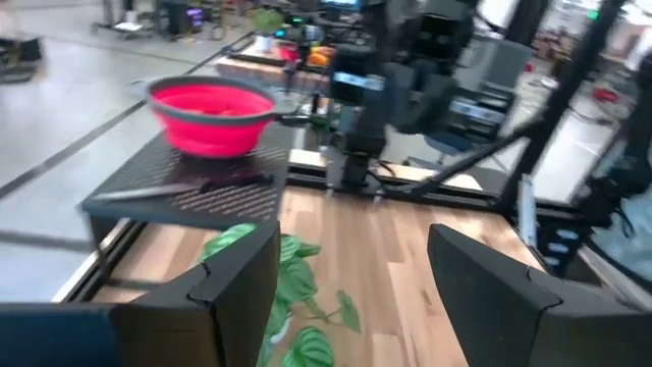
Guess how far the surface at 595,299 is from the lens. 6.0cm
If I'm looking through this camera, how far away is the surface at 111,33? 513.7cm
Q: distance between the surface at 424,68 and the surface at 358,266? 34.4cm
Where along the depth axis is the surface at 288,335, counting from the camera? 37.1cm
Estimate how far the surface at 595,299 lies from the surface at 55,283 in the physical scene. 189.6cm
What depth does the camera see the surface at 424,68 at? 33.0cm
